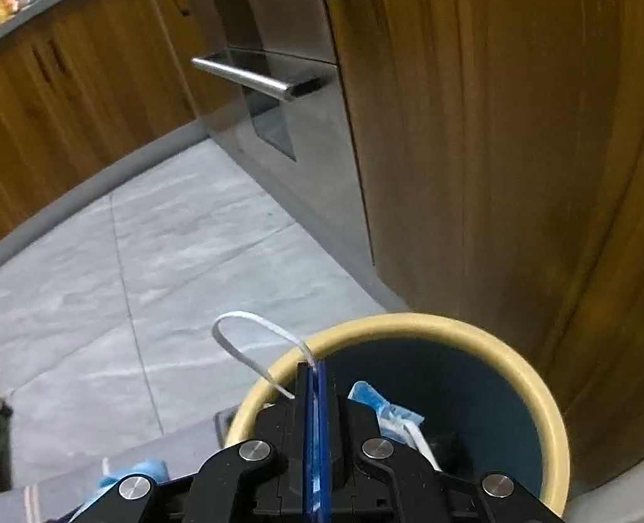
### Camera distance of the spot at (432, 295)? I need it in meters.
0.460

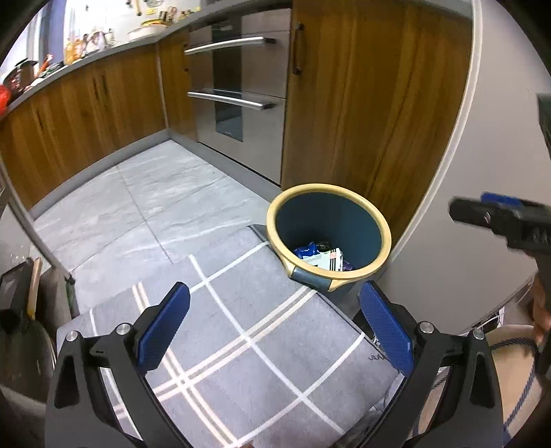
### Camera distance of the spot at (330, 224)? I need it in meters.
0.553

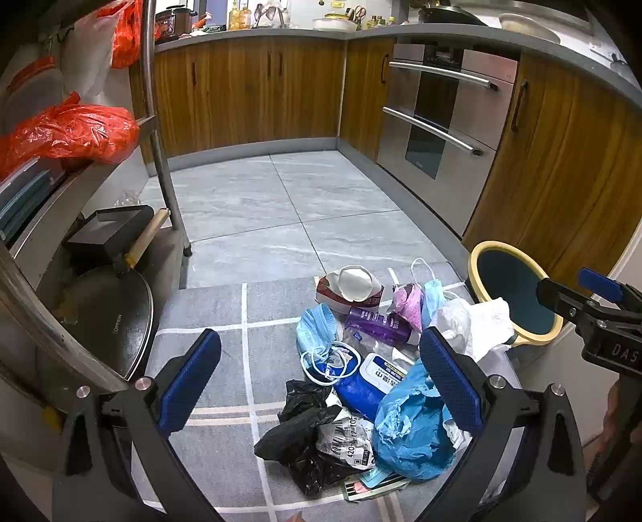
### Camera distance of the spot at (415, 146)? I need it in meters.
0.805

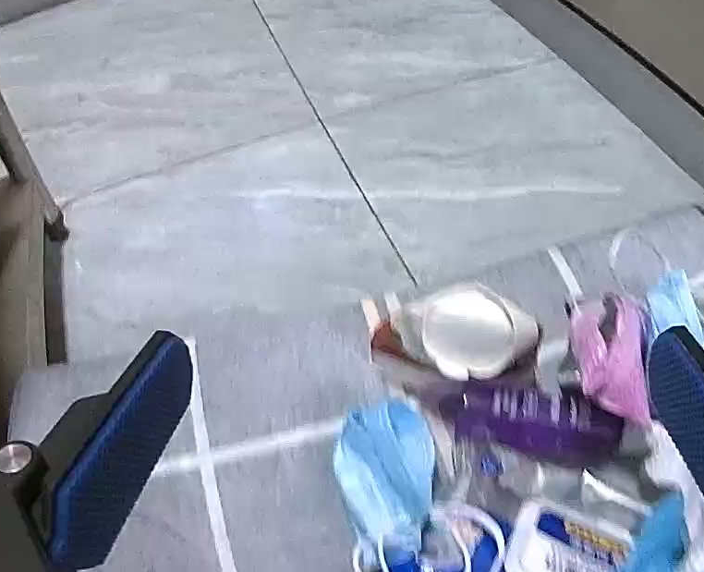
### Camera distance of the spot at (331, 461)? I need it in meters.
0.303

